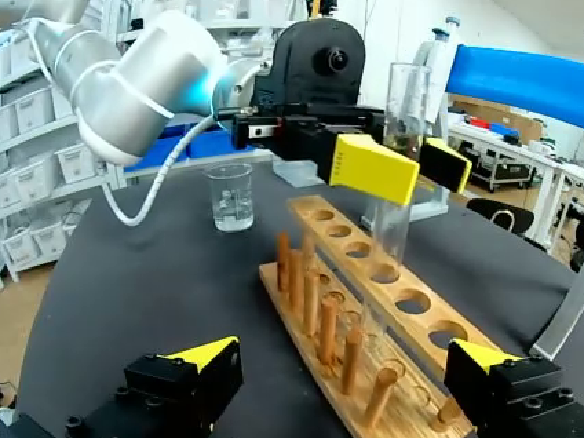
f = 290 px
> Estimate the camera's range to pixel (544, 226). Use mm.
1300 millimeters from the camera.
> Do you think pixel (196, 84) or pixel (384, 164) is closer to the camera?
Pixel (384, 164) is the nearer one.
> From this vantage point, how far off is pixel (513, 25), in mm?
Close to 2650 millimeters.
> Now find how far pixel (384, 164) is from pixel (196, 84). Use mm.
They're about 240 millimeters apart.
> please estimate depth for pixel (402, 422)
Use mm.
142 millimeters.
